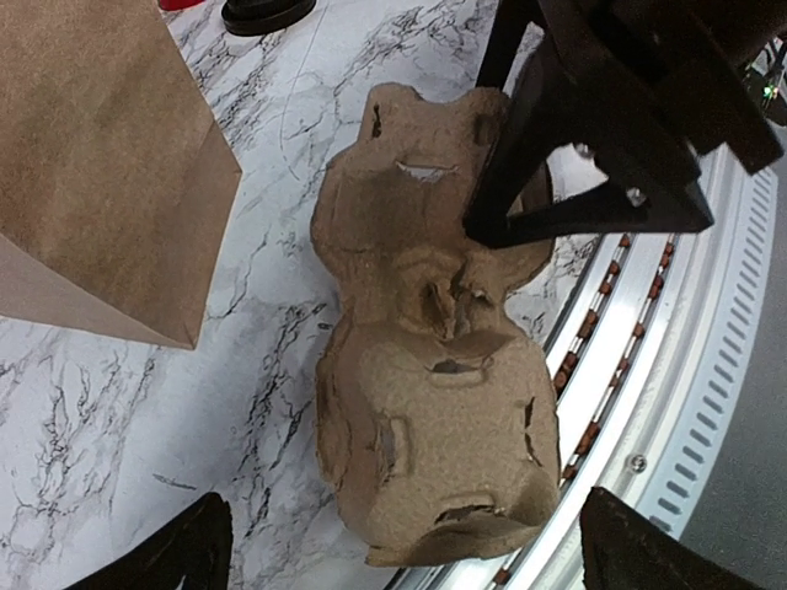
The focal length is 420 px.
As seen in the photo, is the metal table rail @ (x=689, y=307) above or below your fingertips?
In the photo, the metal table rail @ (x=689, y=307) is above the fingertips.
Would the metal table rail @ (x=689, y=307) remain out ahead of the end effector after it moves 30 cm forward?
No.
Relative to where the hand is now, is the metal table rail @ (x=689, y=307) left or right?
I'd say right.
